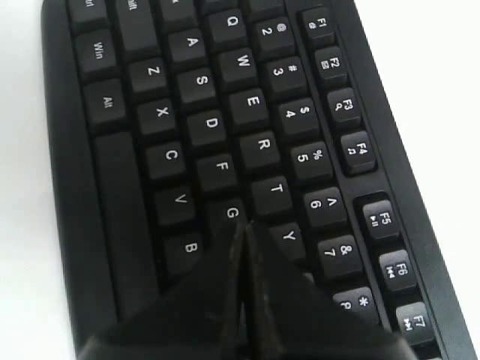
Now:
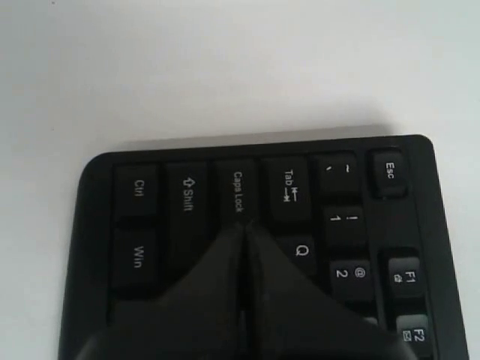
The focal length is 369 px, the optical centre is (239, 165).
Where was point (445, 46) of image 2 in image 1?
out of view
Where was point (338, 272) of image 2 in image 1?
[264, 31]
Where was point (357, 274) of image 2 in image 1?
[279, 30]
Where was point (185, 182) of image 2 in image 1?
out of view
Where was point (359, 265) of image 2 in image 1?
[280, 23]
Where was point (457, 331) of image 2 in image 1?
[367, 58]
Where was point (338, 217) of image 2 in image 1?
out of view
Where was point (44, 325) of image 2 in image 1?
[34, 135]
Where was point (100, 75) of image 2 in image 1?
out of view
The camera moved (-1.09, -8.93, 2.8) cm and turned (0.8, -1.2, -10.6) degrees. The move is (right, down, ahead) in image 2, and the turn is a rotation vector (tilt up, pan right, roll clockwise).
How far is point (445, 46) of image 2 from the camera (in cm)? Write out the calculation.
Same point in image 1: out of view, so can't triangulate
Depth ≈ 17.0 cm
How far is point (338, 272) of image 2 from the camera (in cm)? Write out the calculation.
Same point in image 1: (264, 31)
Lens distortion: small
Corrected for the turn = (264, 31) rotated by (-0.8, 1.2, 10.6) degrees = (295, 44)
Shift in y = 44 − 272 = -228 px
Pixels from centre = 44 − 165 = -121 px
Depth = (focal length × move down − pixels from centre × move ahead) / shift = (369 × (-8.93) − (-121) × 2.8) / (-228) = (-3295.17 − (-338.8)) / (-228) = -2956.37 / (-228) = 13.0 cm
